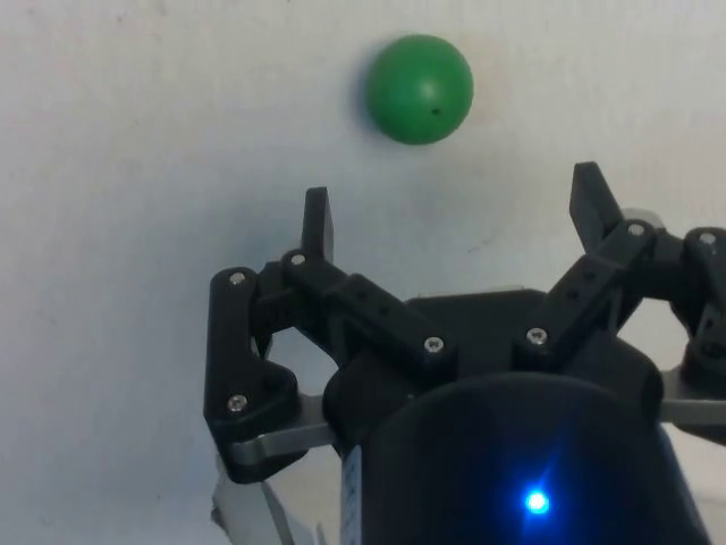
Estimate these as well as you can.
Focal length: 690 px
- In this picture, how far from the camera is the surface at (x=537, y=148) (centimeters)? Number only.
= 32.9
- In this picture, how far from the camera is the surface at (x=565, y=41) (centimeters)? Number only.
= 30.2
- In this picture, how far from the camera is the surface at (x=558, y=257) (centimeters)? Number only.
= 36.8
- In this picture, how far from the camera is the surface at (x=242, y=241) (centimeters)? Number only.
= 34.1
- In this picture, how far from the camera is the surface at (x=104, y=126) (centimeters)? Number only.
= 30.0
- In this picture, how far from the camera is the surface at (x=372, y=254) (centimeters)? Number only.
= 35.4
